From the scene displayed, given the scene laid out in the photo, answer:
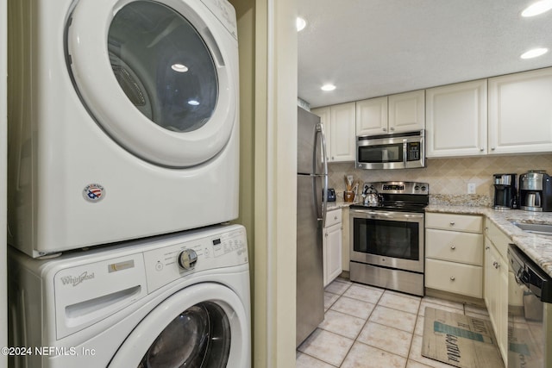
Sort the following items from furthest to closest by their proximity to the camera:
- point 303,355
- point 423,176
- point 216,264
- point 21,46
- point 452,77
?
point 423,176
point 452,77
point 303,355
point 216,264
point 21,46

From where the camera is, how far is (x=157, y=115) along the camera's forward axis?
703mm

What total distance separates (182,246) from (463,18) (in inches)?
83.7

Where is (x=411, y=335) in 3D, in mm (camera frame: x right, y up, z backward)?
(1043, -1165, -1873)

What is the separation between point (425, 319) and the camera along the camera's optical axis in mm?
2105

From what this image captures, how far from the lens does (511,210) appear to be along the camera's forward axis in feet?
7.54

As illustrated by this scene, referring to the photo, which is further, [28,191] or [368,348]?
[368,348]

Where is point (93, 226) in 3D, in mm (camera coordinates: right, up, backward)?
(-384, -89, -514)

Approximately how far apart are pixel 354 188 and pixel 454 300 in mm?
1642

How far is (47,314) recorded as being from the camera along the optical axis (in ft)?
1.42

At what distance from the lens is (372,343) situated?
1786mm

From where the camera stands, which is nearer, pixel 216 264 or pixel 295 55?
pixel 216 264

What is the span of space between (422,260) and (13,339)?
9.53ft

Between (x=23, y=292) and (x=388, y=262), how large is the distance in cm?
286

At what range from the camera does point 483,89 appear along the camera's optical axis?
2.44 meters

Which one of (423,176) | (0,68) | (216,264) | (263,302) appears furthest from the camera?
(423,176)

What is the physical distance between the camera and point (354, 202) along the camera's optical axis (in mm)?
3350

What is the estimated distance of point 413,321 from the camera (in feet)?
6.82

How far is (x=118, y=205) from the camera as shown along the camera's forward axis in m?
0.55

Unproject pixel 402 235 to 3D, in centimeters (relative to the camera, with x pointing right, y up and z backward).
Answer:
(135, -55, -261)

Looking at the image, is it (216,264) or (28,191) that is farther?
(216,264)

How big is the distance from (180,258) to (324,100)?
300 centimetres

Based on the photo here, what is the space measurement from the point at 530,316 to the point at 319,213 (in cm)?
118
